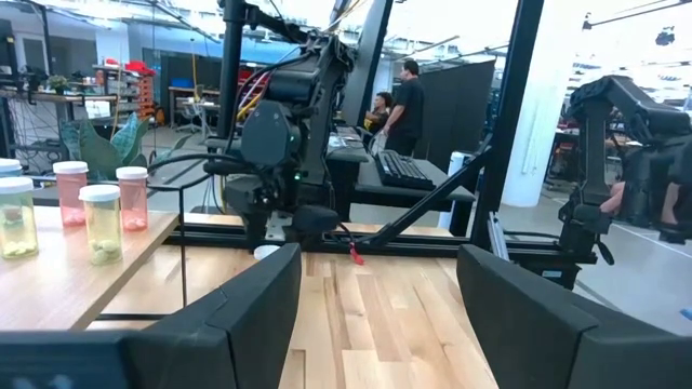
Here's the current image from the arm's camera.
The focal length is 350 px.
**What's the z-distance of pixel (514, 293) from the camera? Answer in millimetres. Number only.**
75

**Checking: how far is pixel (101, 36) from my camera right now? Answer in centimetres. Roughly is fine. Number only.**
396

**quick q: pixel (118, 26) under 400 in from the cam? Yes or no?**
yes

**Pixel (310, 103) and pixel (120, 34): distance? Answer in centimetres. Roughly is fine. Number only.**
470

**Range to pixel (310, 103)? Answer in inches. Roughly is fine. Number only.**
18

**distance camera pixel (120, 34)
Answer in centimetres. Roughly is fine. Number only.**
399

